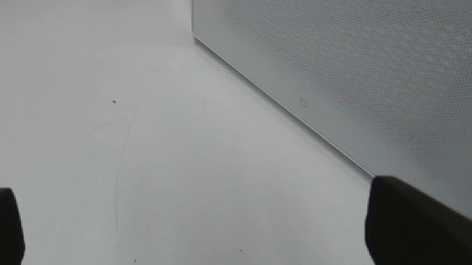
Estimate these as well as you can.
<question>What's the approach-axis offset to the faint curved scratch at column 117, row 179 from the fingertips?</question>
<answer>Roughly 26.5 centimeters.</answer>
<question>Do we move right or left to line up with the faint curved scratch at column 117, row 179?</question>
<answer>Looks like left.</answer>
